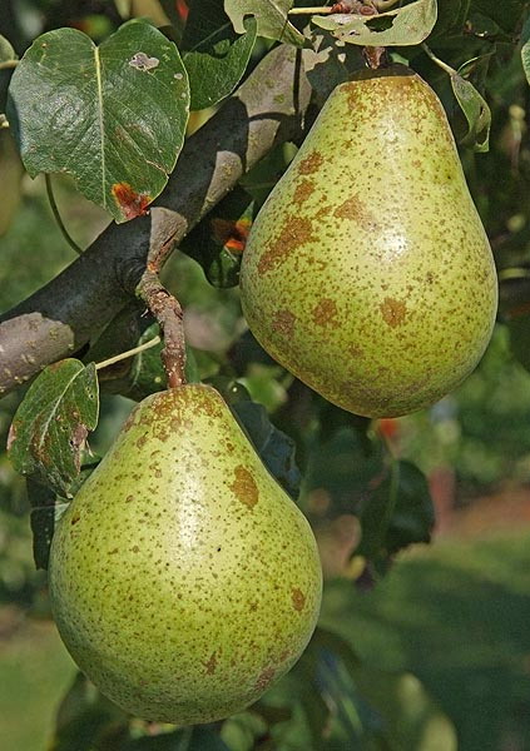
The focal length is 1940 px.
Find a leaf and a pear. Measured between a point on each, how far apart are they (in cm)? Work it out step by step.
Leaf: at (103, 112), depth ~ 56.5 cm
Pear: at (374, 254), depth ~ 53.9 cm
Difference in the image plane ~ 8.9 cm
Depth difference = 56.5 - 53.9 = 2.6 cm
Distance = sqrt(difference in the image plane**2 + depth difference**2) = sqrt(8.9**2 + 2.6**2) = 9.3 cm
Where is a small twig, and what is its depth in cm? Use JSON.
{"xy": [167, 324], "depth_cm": 55.3}
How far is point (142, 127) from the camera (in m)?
0.561
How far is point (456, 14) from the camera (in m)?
0.605
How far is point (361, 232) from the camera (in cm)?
54.3
